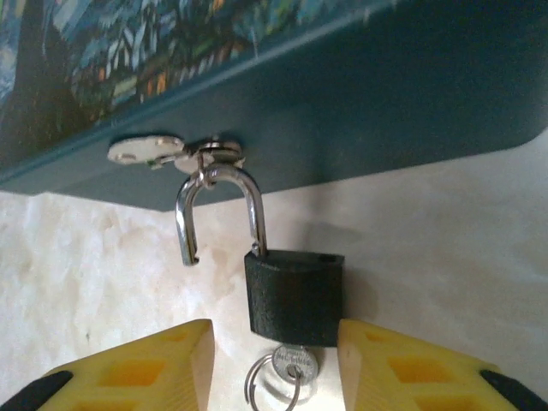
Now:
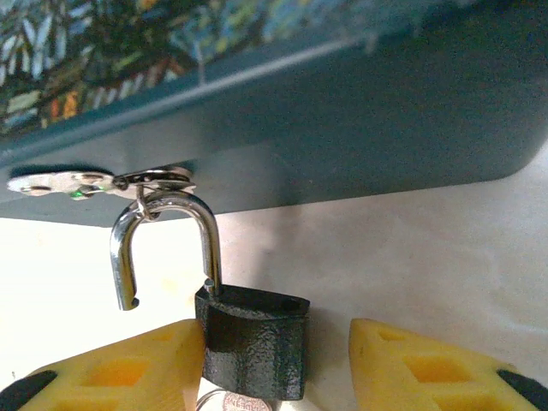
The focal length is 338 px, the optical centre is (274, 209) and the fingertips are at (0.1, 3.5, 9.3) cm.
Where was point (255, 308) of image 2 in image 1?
[296, 263]
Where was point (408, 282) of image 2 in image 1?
[436, 242]
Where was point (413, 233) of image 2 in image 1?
[439, 199]
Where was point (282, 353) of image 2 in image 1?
[321, 301]
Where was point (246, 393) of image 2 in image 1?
[291, 341]
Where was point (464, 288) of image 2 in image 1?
[488, 244]
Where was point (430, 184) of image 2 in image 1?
[450, 155]
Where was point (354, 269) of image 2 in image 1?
[387, 232]
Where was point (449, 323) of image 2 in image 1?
[473, 277]
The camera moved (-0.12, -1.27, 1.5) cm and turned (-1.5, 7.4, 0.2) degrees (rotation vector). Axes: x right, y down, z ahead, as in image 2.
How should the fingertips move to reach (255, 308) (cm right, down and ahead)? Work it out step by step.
In image 1: (296, 263)
Lens distortion: small
Corrected for the turn = (296, 263) rotated by (1.5, -7.4, -0.2) degrees = (252, 254)
Parallax in y = 254 − 308 = -54 px
Pixels from centre = 254 − 209 = 45 px
Depth = (focal length × move down − pixels from centre × move ahead) ÷ parallax = (338 × (-1.27) − 45 × 1.5) ÷ (-54) = (-429.26 − 67.5) ÷ (-54) = -496.76 ÷ (-54) = 9.2 cm
Right of the camera = (x − centre x) × depth ÷ focal length = (255 − 274) × 9.2 ÷ 338 = -0.5 cm
Down from the camera = (y − centre y) × depth ÷ focal length = (308 − 209) × 9.2 ÷ 338 = 2.7 cm
Offset = (right, down, depth) − fingertips = (-0.5, 2.7, 9.2) − (0.1, 3.5, 9.3) = (-0.6, -0.8, -0.1) cm
If I closed now, would that point be between the fingertips? yes
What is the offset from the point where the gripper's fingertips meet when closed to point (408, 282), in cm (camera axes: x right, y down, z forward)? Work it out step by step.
In image 1: (436, 242)
Lens distortion: small
Corrected for the turn = (436, 242) rotated by (1.5, -7.4, -0.2) degrees = (385, 231)
Parallax in y = 231 − 282 = -51 px
Pixels from centre = 231 − 209 = 22 px
Depth = (focal length × move down − pixels from centre × move ahead) ÷ parallax = (338 × (-1.27) − 22 × 1.5) ÷ (-51) = (-429.26 − 33) ÷ (-51) = -462.26 ÷ (-51) = 9.1 cm
Right of the camera = (x − centre x) × depth ÷ focal length = (408 − 274) × 9.1 ÷ 338 = 3.6 cm
Down from the camera = (y − centre y) × depth ÷ focal length = (282 − 209) × 9.1 ÷ 338 = 2.0 cm
Offset = (right, down, depth) − fingertips = (3.6, 2.0, 9.1) − (0.1, 3.5, 9.3) = (3.5, -1.5, -0.2) cm
If I closed now, would that point be between the fingertips? maybe
